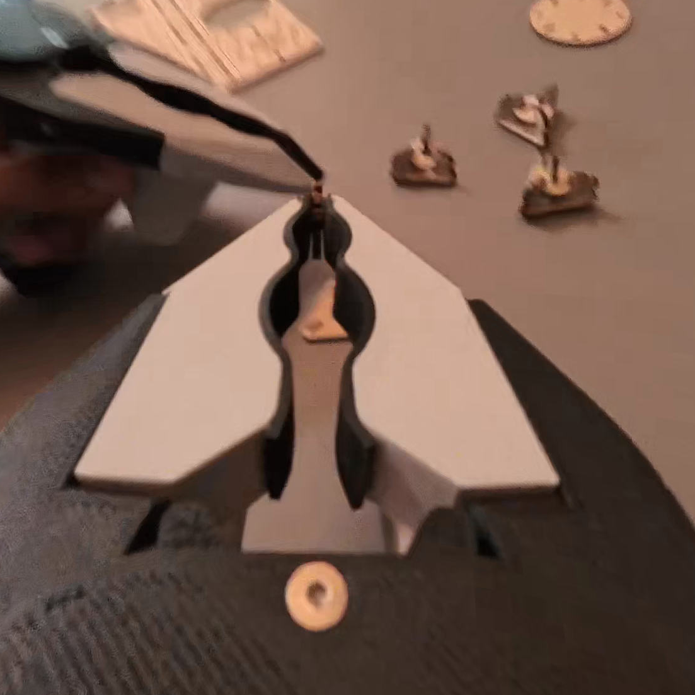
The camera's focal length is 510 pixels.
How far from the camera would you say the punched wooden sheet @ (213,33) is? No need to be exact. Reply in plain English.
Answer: The camera sees the punched wooden sheet @ (213,33) at a depth of 323 mm.
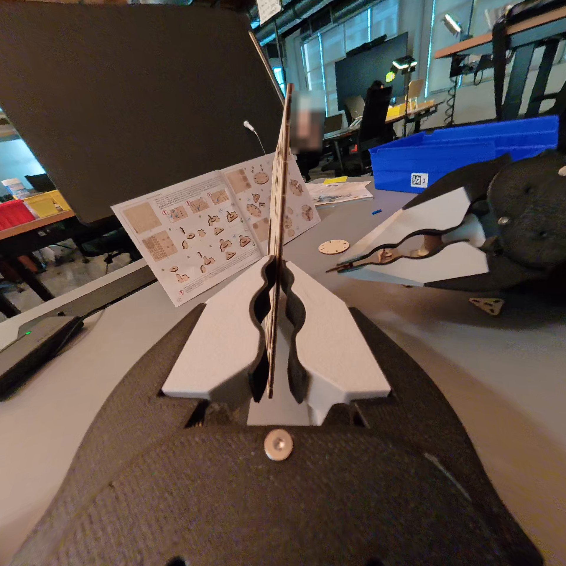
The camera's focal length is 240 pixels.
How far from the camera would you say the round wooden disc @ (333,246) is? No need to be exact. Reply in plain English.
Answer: The camera sees the round wooden disc @ (333,246) at a depth of 423 mm.
